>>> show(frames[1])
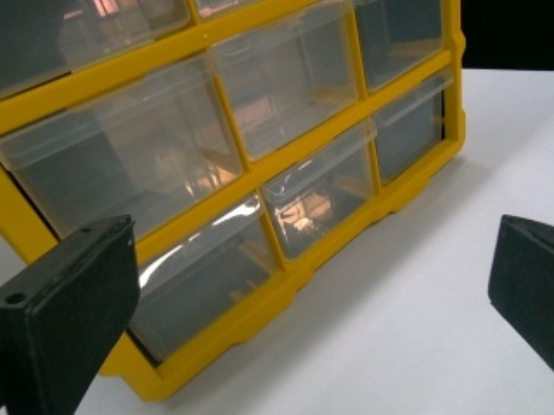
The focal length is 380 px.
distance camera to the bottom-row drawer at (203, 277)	26.4 cm
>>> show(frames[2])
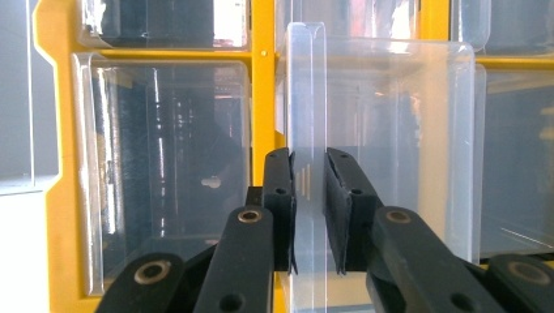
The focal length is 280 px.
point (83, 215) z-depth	13.4 cm
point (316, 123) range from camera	9.2 cm
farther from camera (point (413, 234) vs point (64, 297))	Point (64, 297)
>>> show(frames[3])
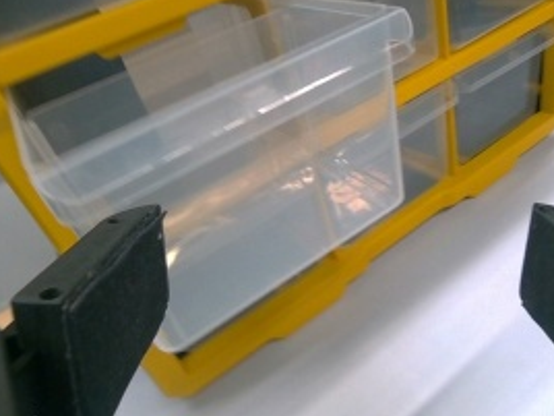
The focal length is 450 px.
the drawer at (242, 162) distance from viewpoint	14.6 cm
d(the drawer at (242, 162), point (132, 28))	8.7 cm
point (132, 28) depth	18.7 cm
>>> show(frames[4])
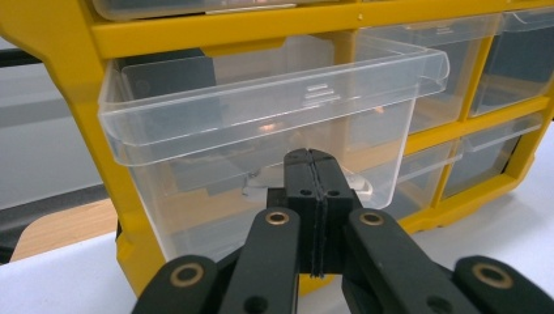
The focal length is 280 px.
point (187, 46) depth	11.7 cm
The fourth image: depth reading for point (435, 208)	28.5 cm
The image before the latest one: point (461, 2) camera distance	28.5 cm
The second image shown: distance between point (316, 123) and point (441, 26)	11.3 cm
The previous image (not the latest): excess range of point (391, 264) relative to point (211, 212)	17.7 cm
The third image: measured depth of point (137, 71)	19.5 cm
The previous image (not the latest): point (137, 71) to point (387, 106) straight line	10.8 cm
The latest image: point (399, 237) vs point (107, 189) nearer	Point (399, 237)
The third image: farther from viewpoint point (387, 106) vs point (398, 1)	Point (398, 1)
